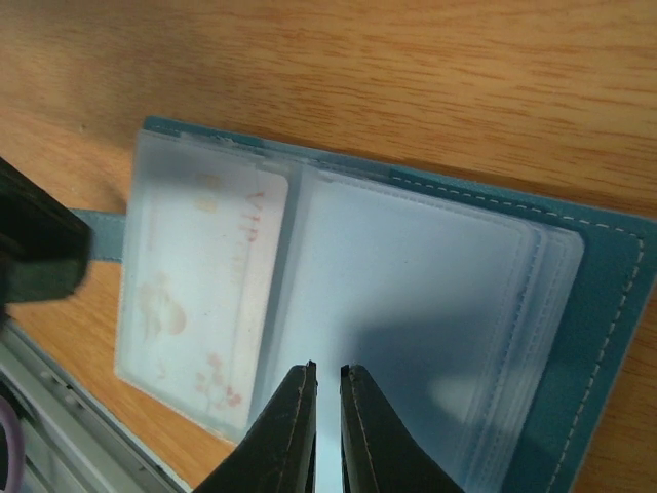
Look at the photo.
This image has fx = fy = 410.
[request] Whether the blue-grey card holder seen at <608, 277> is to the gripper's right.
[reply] yep
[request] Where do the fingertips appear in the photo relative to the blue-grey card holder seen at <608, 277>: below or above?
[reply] below
